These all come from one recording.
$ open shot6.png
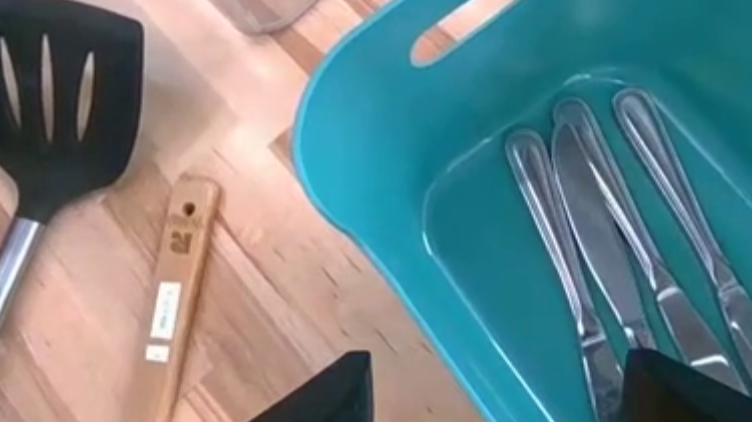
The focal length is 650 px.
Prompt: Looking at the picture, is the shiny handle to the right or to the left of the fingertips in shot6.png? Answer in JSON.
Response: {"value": "left"}

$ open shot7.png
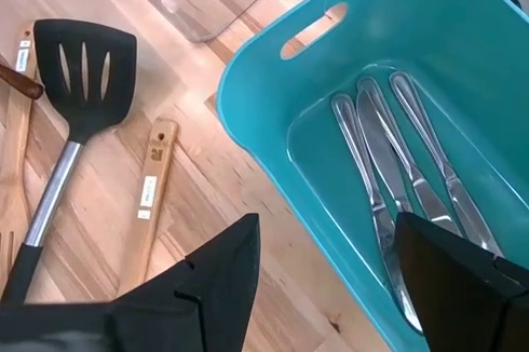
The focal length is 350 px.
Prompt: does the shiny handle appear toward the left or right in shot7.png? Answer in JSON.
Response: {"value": "left"}

